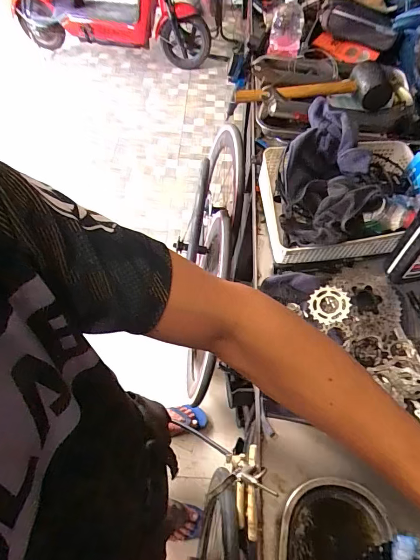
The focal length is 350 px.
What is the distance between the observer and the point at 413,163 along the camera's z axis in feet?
2.391

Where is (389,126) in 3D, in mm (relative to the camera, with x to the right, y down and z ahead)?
(408, -350, 804)

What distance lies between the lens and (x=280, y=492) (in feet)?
1.668

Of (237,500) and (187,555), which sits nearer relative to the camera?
(237,500)

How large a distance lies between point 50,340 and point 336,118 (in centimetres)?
69.1

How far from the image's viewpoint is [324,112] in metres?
0.728

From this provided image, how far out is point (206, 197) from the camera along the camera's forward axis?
143.0 centimetres

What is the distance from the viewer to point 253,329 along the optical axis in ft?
1.010

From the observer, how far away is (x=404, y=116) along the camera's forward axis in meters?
0.790

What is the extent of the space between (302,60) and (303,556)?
3.311 ft

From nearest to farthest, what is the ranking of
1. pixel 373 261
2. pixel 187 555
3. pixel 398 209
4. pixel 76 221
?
pixel 76 221 → pixel 398 209 → pixel 373 261 → pixel 187 555

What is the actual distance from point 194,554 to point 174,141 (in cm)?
198.4

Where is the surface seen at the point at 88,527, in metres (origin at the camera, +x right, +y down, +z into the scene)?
(-0.109, 0.222, 0.316)

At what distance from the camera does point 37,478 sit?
251 mm

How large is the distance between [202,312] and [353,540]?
0.428m

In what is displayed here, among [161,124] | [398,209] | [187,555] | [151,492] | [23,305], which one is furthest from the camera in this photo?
[161,124]

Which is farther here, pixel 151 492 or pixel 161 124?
pixel 161 124

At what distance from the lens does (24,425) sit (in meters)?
0.236

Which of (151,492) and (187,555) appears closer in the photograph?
(151,492)

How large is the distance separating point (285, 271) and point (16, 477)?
1.793 ft

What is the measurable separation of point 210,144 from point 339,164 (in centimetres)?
149.9

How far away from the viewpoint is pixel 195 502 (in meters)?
1.226

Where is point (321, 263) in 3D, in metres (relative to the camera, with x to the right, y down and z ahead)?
(0.218, -0.032, 0.690)
